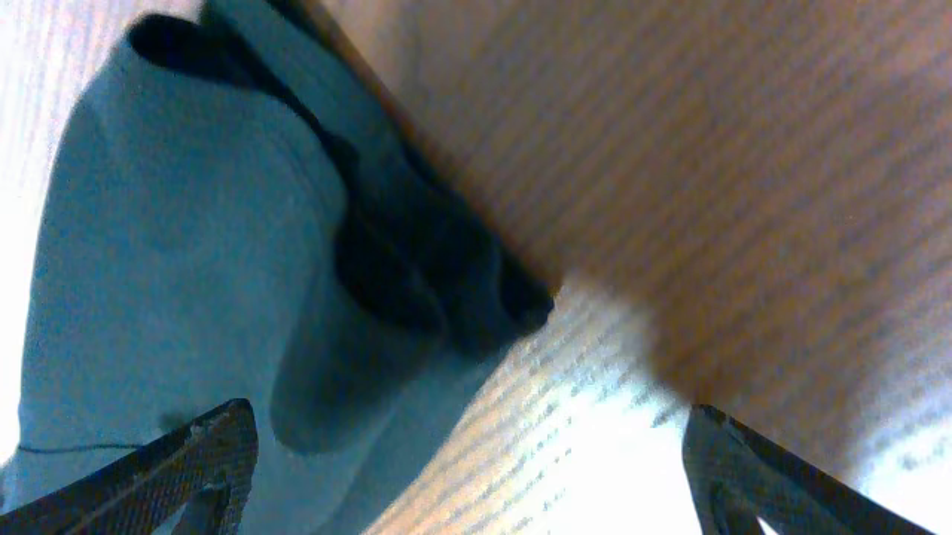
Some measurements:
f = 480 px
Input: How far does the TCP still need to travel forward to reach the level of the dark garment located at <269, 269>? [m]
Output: 0.049 m.
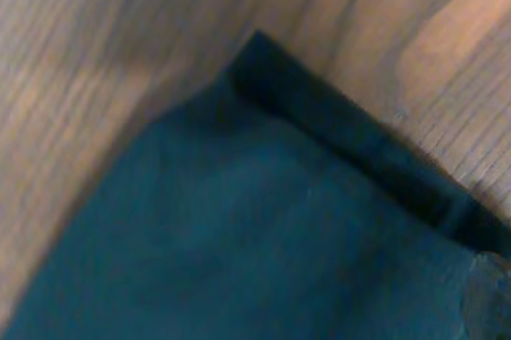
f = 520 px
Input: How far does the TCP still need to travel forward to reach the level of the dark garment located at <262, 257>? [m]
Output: 0.077 m.
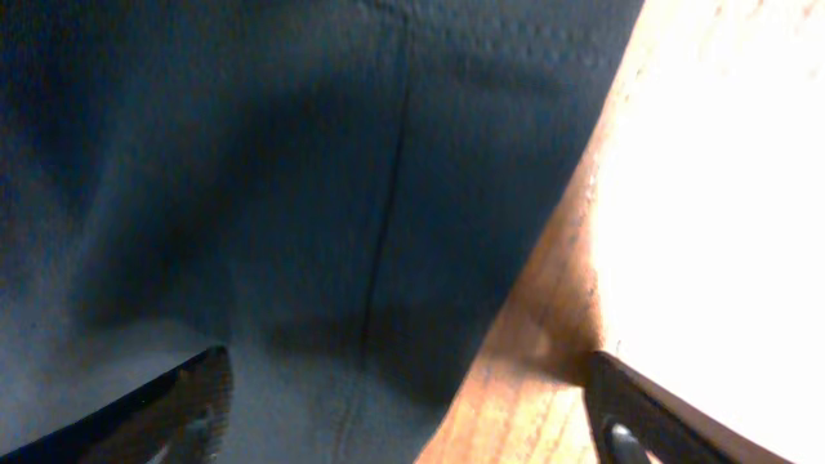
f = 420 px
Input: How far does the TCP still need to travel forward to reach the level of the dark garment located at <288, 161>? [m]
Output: 0.010 m.
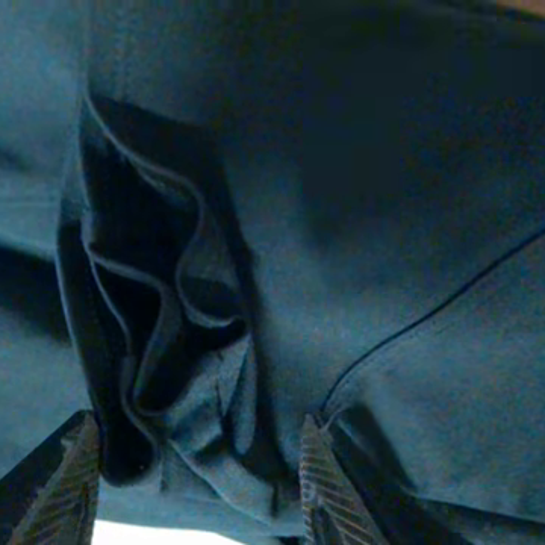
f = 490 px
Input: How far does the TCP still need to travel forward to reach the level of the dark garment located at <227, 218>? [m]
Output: 0.066 m.
